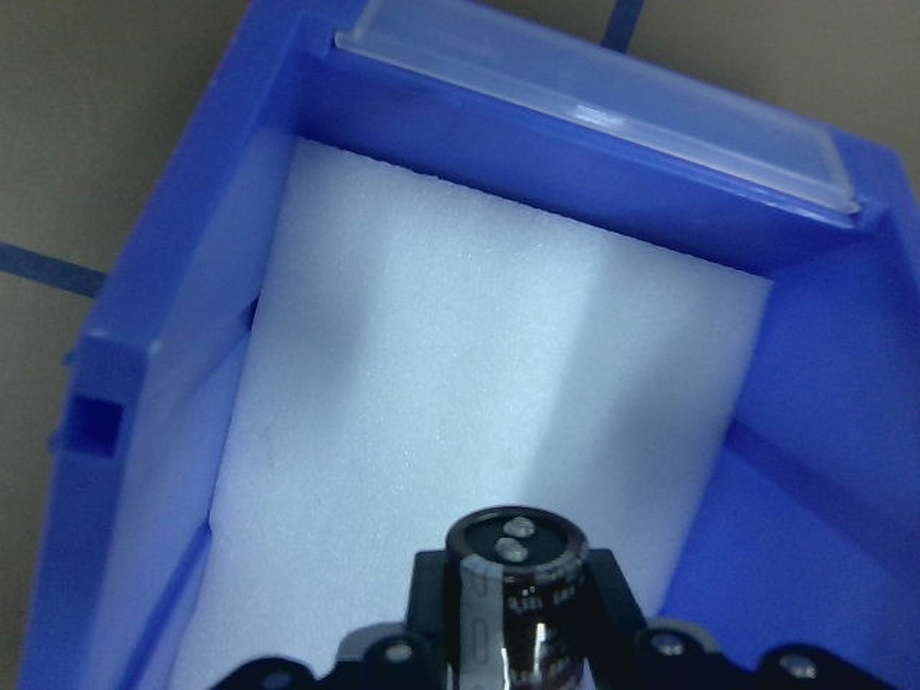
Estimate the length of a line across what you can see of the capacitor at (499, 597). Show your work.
Real span ≈ 2.6 cm
Edges: (447, 597), (578, 597)
Span in the image = 578 − 447 = 131 px
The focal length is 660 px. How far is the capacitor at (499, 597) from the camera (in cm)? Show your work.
Distance = focal length × real span ÷ span in the image = 660 × 2.6 ÷ 131 = 13.1 cm
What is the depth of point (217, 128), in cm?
17.0
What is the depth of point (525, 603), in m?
0.128
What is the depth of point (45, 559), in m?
0.148
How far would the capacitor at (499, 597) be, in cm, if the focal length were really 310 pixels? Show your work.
Distance = focal length × real span ÷ span in the image = 310 × 2.6 ÷ 131 = 6.2 cm
